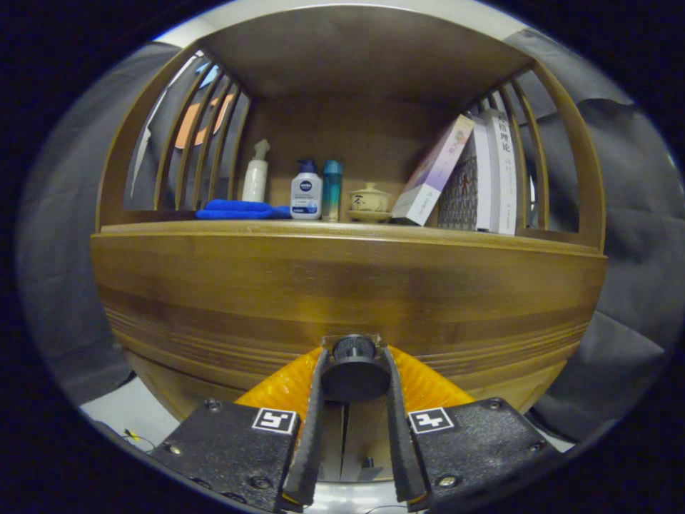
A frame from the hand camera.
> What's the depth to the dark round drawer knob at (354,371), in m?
~0.098 m
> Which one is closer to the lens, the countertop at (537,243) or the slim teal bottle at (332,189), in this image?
the countertop
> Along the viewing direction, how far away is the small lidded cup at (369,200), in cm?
~38.9 cm
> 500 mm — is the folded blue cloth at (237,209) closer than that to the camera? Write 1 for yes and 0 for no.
1
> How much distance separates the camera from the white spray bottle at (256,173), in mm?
~417 mm
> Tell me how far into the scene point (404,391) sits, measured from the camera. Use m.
~0.085 m
